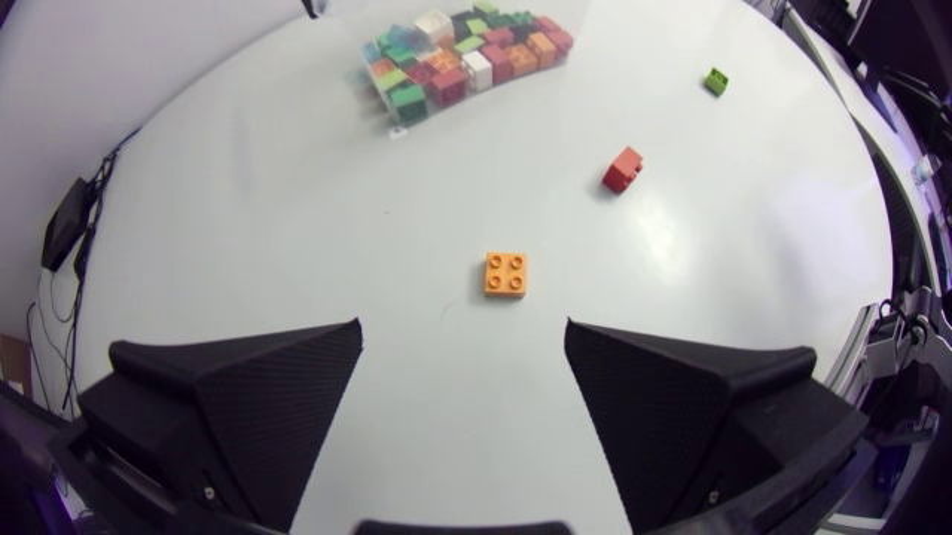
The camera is 271 millimetres above the work surface.
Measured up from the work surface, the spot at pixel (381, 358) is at 0 millimetres.
